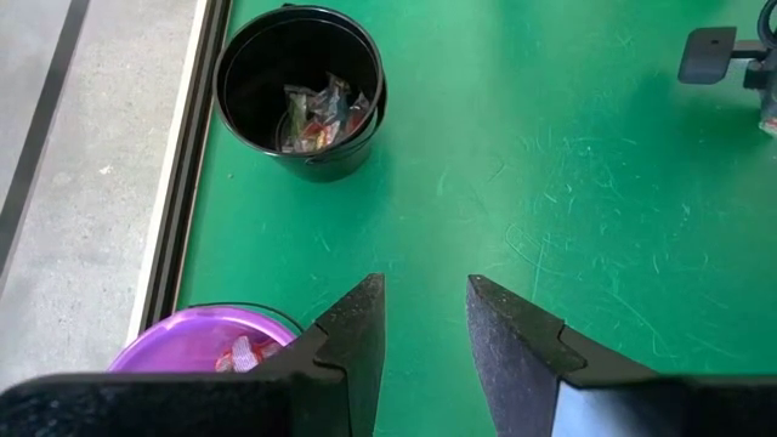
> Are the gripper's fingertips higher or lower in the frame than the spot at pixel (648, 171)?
Lower
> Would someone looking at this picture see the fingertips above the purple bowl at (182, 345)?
Yes
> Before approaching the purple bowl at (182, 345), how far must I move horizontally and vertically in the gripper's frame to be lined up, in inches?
Left by 6.6 in and down by 5.2 in
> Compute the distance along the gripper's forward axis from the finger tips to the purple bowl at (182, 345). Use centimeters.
Approximately 14.9 cm
